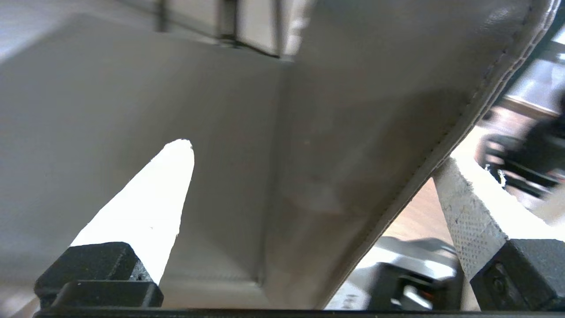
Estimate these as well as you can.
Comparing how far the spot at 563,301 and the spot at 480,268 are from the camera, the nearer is the spot at 563,301.
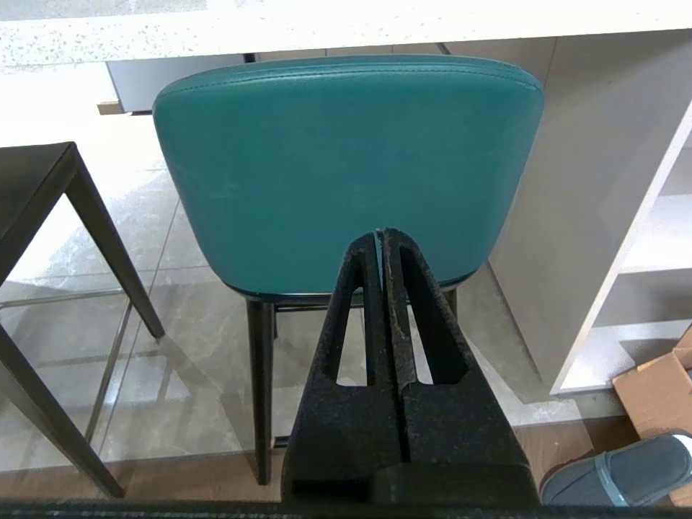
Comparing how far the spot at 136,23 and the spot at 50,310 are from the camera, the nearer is the spot at 136,23.
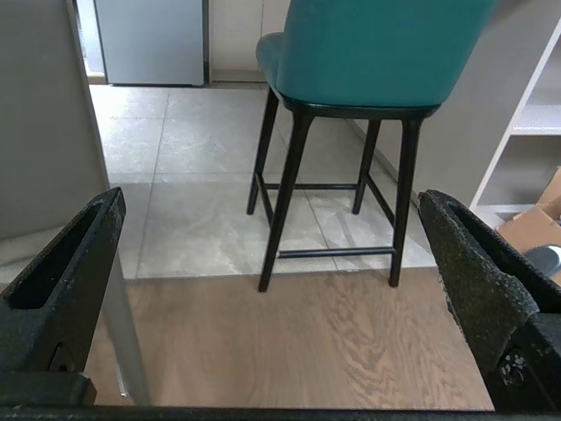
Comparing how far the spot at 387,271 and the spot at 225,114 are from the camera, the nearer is the spot at 387,271.
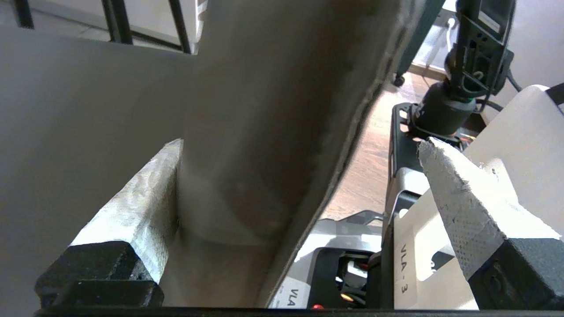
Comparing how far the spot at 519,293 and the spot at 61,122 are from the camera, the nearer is the spot at 519,293.
